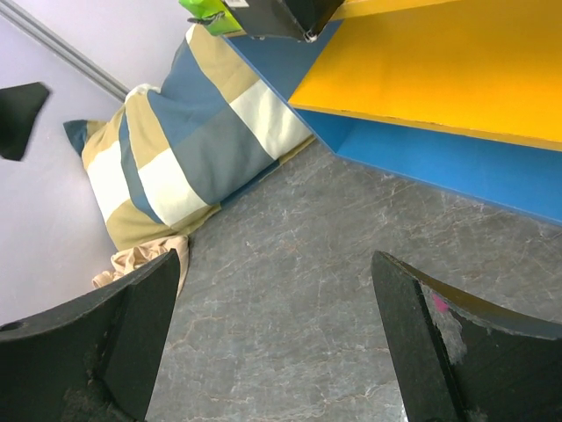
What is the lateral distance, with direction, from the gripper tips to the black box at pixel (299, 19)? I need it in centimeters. right by 1.6cm
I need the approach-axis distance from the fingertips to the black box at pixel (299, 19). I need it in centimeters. 16.1cm
